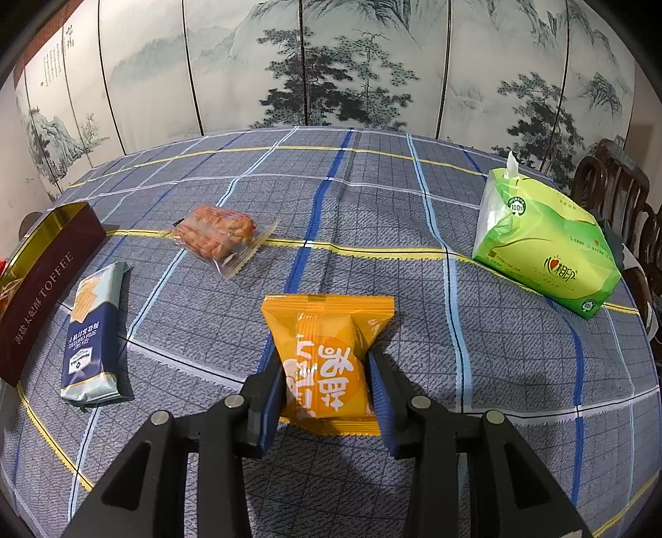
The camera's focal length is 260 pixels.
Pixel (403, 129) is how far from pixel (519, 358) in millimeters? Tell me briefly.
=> Looks like 921 mm.
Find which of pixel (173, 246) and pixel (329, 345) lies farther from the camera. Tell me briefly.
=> Pixel (173, 246) is more distant.
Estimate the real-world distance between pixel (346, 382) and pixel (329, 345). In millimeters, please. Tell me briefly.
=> They're about 16 mm apart.
